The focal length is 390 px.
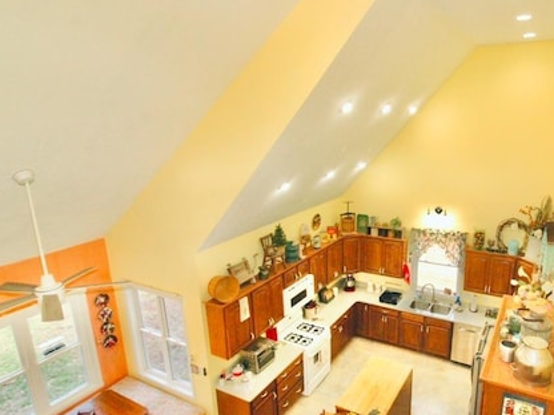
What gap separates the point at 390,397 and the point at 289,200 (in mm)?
3050

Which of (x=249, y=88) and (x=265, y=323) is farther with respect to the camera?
(x=265, y=323)

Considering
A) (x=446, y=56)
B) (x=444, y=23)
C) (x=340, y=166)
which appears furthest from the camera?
(x=340, y=166)

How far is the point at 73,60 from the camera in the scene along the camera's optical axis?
9.78ft

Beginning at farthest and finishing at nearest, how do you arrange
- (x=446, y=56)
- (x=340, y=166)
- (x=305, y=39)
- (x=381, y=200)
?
(x=381, y=200) > (x=340, y=166) > (x=446, y=56) > (x=305, y=39)

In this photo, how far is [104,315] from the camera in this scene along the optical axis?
6.09 m

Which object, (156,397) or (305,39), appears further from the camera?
(156,397)

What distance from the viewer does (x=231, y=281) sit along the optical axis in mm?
5107

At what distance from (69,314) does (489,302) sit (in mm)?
6701

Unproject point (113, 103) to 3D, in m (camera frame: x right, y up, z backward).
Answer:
(-1.32, 0.86, -3.53)

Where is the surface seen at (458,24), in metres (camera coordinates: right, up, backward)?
(2.09, 2.09, -4.27)

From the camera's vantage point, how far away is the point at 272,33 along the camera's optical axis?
3620mm

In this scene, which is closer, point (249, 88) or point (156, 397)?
point (249, 88)

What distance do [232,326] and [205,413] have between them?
1451mm

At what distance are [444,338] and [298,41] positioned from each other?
5.60 metres

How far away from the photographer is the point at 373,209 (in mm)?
7600

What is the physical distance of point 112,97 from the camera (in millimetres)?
3461

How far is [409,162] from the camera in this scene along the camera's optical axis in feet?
22.6

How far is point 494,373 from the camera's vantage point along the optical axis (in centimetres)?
342

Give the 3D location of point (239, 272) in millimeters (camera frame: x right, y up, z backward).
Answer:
(-479, -886, -5329)

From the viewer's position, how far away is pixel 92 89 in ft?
10.8

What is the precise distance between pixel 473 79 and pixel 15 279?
691 cm

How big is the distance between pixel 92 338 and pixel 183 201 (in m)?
2.74
